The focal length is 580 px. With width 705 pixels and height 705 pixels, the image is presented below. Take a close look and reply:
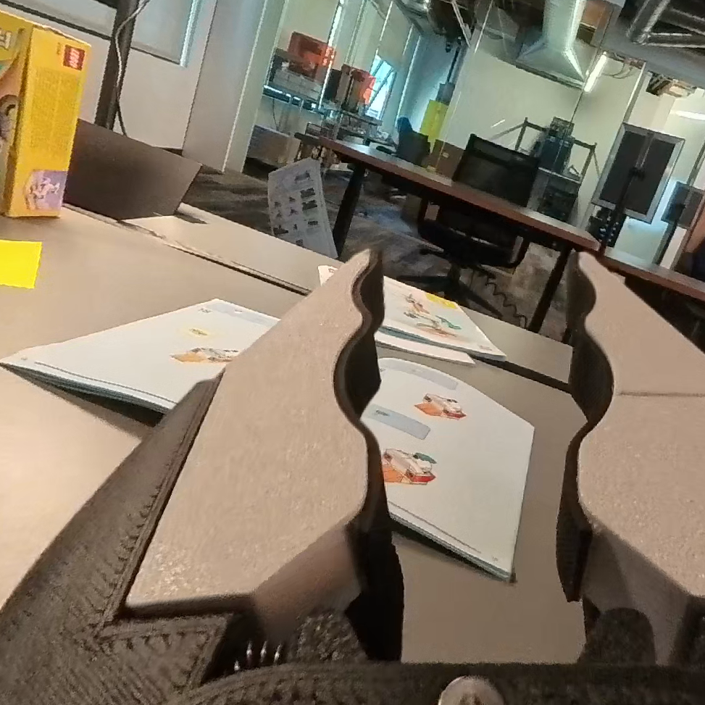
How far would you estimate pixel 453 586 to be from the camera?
23.4 cm

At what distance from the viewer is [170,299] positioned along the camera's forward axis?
0.435 m

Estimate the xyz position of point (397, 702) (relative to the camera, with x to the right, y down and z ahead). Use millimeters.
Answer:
(5, 30, 54)

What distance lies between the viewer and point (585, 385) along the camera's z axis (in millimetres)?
98

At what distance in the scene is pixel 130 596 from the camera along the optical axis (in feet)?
0.237

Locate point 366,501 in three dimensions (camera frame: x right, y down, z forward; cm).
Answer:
(0.3, 1.8, 7.7)

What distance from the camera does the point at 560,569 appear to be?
0.250m

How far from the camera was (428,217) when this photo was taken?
329.0 centimetres

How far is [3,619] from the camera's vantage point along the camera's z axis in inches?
2.88

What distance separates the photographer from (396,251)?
4580mm

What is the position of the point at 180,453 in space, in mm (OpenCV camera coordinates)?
(-22, 13, 89)

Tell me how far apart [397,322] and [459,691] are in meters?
0.466

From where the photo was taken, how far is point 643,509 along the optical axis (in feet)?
0.222
